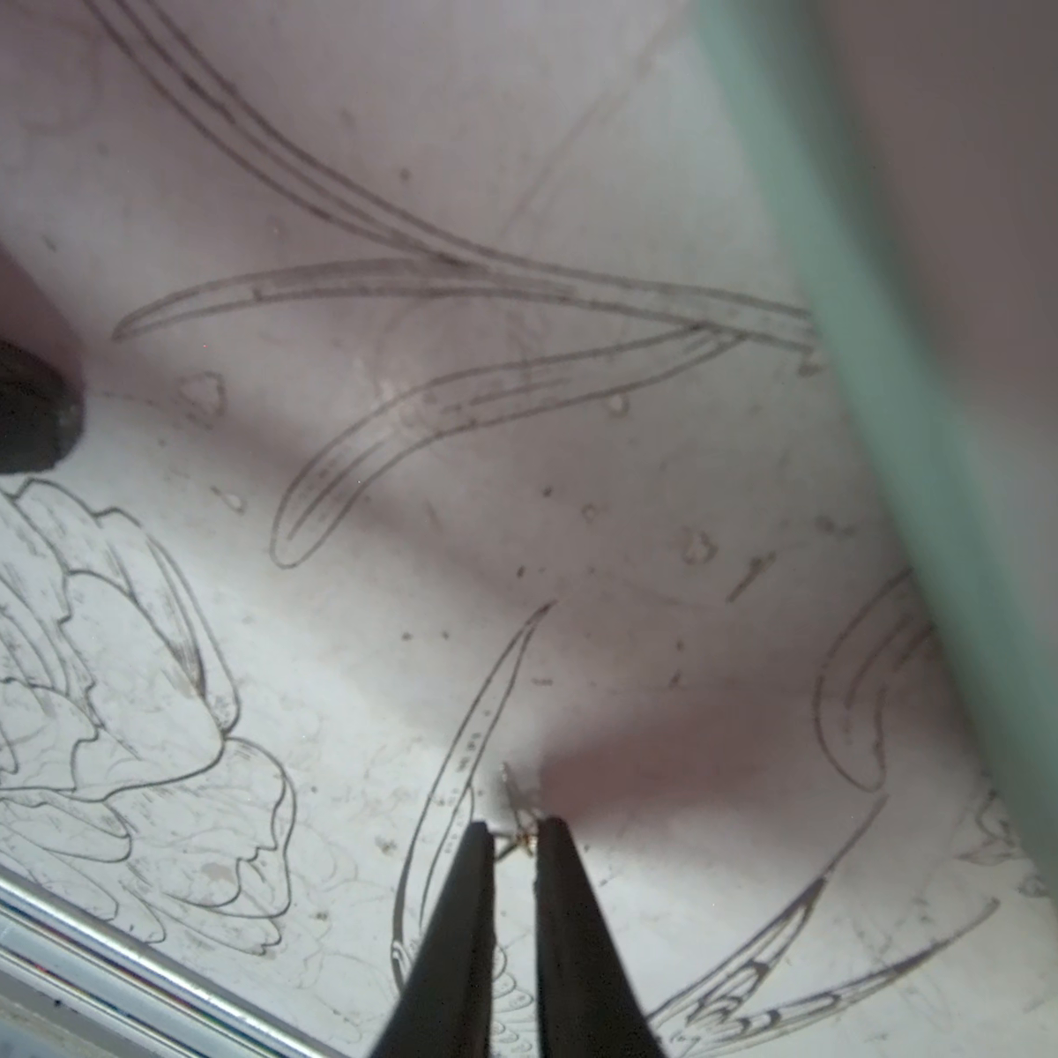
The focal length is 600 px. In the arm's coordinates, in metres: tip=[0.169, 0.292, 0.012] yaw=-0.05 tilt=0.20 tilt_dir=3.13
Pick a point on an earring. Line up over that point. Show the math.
Earring: pixel (520, 821)
Spot straight below the gripper: (524, 817)
Gap right in the image ≈ -0.001 m
Gap up in the image ≈ 0.000 m
Image right, in the arm's axes = (cos(yaw), sin(yaw)) = (cos(-0.05), sin(-0.05)) = (0.999, -0.050)
Image up, in the arm's axes = (-sin(yaw), cos(yaw)) = (0.050, 0.999)
Move = gap right · image right + gap up · image up = -0.001 · (0.999, -0.050) + 0.000 · (0.050, 0.999) = (-0.001, 0.000) m
Target = tip + move = (0.169, 0.292) + (-0.001, 0.000) = (0.168, 0.292) m
Distance to move = √((-0.001)² + 0.000²) = 0.001 m
Lined up already (within 0.02 m)? 0.001 < 0.02, so yes
